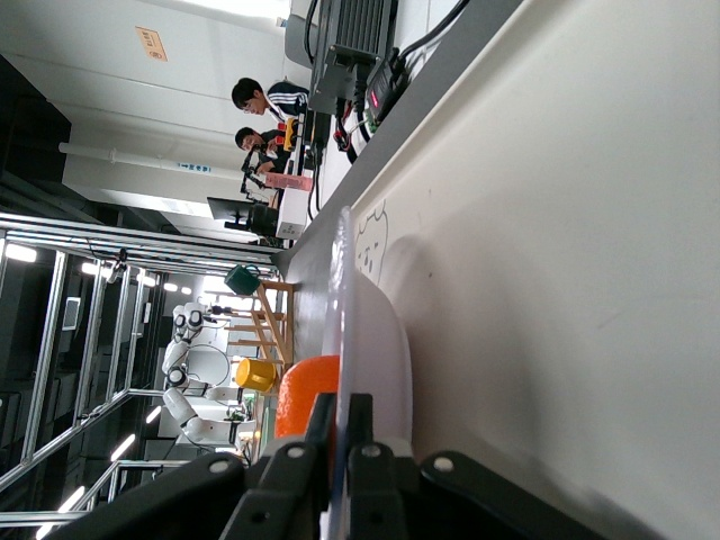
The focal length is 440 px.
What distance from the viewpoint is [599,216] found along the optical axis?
0.387ft

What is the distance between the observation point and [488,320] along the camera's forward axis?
0.167 m

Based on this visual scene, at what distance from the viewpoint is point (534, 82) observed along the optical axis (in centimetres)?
15.5

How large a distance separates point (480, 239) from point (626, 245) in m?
0.075

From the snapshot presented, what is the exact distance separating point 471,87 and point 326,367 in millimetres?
142

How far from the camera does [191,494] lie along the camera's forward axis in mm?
102

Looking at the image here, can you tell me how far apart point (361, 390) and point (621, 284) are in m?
0.094

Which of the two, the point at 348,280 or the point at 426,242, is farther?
the point at 426,242

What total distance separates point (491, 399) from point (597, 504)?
0.179 ft

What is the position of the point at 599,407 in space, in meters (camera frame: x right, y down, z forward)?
(0.059, 0.035, 0.109)

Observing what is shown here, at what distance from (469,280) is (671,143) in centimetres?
9.7

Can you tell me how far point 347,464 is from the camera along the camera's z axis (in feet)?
0.416

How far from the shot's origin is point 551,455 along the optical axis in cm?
12.4

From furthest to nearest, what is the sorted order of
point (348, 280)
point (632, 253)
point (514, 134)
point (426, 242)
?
point (426, 242) > point (348, 280) > point (514, 134) > point (632, 253)

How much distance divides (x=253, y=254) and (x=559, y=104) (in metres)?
1.377

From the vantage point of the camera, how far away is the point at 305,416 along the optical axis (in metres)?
0.183

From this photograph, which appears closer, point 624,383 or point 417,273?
point 624,383

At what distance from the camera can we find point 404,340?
19.2 centimetres

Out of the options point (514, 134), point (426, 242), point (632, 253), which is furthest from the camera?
point (426, 242)

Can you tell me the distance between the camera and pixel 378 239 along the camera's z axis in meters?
0.340

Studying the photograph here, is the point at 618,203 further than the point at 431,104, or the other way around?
the point at 431,104

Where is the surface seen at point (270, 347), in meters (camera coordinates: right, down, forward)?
(-0.230, 0.186, 1.071)

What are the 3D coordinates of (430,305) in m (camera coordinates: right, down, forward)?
(0.034, 0.017, 0.224)
